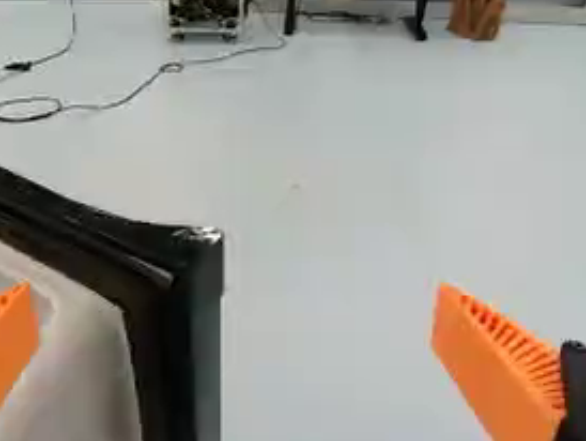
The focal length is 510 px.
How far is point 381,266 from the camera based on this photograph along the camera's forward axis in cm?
150.8

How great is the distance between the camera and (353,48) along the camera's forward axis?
127.59 inches

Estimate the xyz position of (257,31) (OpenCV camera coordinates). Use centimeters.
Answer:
(-24.8, -132.1, 347.0)

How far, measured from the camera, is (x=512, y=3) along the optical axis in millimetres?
3835

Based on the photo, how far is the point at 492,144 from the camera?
7.314ft

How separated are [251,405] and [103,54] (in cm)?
249.9

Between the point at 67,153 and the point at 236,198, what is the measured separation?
733 mm

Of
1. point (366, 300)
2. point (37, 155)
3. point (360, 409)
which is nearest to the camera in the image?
point (360, 409)

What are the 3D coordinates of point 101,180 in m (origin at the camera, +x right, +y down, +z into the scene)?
(-0.684, -0.139, 1.758)

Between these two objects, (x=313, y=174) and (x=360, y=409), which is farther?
(x=313, y=174)

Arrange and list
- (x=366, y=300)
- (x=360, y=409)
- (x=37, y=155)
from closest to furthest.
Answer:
(x=360, y=409) < (x=366, y=300) < (x=37, y=155)

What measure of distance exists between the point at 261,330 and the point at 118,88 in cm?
172.8

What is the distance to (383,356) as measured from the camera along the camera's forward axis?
123.1cm

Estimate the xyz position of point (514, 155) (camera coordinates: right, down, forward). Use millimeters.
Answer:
(890, -269, 2160)

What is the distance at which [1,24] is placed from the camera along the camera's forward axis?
3.273m

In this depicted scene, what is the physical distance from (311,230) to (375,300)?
1.089ft

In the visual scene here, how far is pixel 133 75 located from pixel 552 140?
2043mm

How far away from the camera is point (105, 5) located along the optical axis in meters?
3.874

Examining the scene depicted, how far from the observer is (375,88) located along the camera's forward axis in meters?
2.667

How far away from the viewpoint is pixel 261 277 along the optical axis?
1.420 m

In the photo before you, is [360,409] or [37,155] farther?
[37,155]

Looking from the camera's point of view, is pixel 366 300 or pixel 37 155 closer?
pixel 366 300

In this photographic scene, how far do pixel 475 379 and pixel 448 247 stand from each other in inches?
59.39
